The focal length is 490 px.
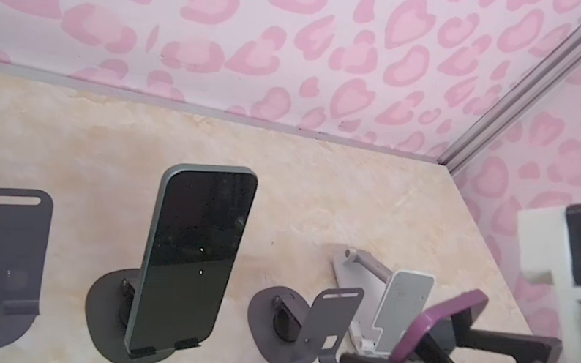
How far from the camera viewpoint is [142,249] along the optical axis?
46.1 centimetres

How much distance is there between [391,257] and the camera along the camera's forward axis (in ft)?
2.158

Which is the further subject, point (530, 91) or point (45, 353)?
point (530, 91)

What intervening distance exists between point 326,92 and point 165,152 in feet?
0.862

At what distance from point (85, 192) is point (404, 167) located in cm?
51.7

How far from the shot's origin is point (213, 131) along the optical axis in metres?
0.608

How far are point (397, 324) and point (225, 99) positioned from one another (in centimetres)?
34.6

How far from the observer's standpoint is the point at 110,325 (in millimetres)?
401

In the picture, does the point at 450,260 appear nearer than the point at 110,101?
No

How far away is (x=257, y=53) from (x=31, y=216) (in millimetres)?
366

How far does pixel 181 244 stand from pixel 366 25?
0.411m

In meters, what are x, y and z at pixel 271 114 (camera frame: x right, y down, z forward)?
(-0.028, -0.088, 0.705)

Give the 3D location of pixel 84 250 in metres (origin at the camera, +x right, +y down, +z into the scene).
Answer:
(-0.180, 0.057, 0.429)

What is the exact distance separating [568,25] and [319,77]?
1.309 ft

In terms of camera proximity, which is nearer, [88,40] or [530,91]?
[88,40]

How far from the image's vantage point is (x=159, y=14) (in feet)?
1.758

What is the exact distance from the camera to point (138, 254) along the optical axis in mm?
455

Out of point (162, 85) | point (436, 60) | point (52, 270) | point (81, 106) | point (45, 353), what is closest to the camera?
point (45, 353)

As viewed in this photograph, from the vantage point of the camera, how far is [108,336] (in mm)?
395

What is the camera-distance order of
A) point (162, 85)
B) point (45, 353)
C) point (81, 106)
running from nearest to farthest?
point (45, 353) → point (81, 106) → point (162, 85)

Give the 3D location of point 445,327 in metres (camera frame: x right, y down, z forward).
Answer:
(0.084, 0.074, 0.263)

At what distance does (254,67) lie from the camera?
2.071ft

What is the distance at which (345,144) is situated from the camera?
2.561 feet
